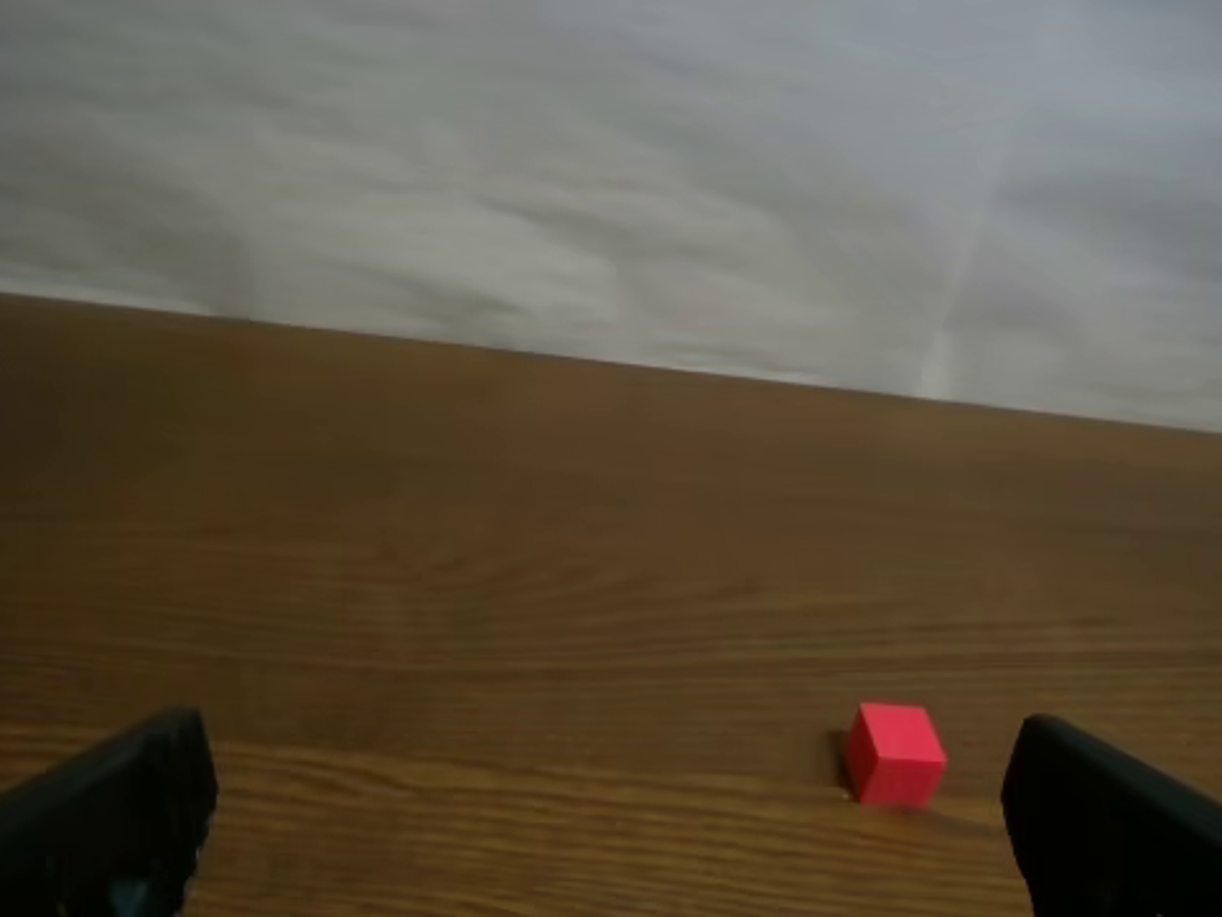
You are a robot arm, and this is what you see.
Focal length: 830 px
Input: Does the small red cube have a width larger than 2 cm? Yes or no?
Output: yes
